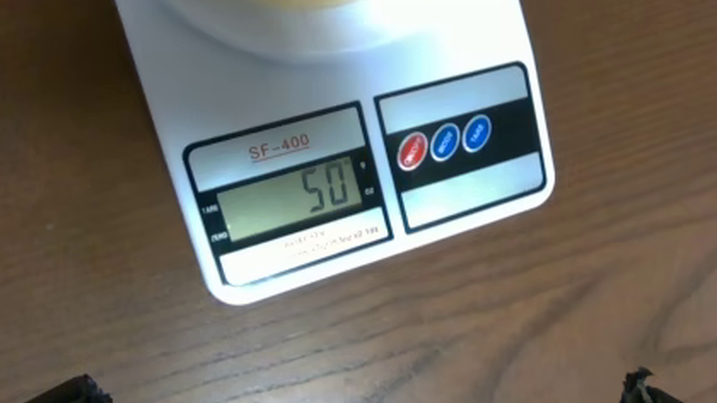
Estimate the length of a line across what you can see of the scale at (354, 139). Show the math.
True size ≈ 15.0 cm
Edge pixels: (152, 114), (517, 2)
Size in the image = √((517 - 152)² + (114 - 2)²) = 382 px
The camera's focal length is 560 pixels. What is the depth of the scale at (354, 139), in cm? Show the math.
Depth = focal length × true size / size in the image = 560 × 15.0 / 382 = 22.0 cm
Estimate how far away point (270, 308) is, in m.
0.22
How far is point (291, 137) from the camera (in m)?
0.20
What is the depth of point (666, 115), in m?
0.28
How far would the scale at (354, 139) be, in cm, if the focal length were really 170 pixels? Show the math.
Depth = focal length × true size / size in the image = 170 × 15.0 / 382 = 6.7 cm
